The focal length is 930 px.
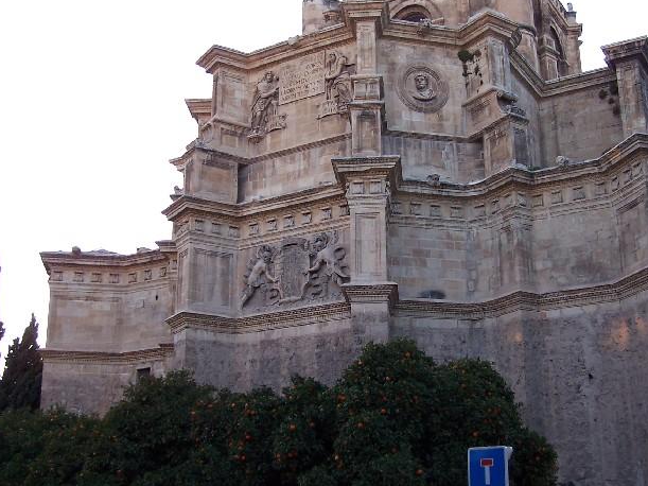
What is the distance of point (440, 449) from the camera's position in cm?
1707

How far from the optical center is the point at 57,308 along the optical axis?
30860mm

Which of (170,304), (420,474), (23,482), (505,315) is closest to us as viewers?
(420,474)

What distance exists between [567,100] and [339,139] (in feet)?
24.4

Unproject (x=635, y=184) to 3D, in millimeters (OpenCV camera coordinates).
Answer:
(8096, -1528, 23928)

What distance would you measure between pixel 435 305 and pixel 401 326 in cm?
110

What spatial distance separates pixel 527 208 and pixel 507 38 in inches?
229

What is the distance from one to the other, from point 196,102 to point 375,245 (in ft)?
33.3

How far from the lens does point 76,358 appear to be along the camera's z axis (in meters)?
30.3

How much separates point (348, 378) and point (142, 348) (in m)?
13.7

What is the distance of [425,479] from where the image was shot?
53.2 feet

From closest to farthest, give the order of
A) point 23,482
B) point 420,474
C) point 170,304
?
point 420,474 → point 23,482 → point 170,304

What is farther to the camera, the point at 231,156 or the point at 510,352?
the point at 231,156

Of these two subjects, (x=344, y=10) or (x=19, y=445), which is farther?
(x=344, y=10)

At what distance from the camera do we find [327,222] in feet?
87.2

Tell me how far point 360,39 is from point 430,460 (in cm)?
1513

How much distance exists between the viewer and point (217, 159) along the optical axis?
28701 mm

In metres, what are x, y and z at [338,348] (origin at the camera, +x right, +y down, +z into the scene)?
(0.40, 2.84, 25.13)

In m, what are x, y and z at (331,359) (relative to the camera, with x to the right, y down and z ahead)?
(0.20, 3.13, 25.17)

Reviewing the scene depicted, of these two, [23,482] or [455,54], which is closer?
[23,482]

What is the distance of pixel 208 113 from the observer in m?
31.7

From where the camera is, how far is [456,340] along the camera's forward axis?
82.4 feet

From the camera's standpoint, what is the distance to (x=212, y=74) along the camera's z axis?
30.4 m
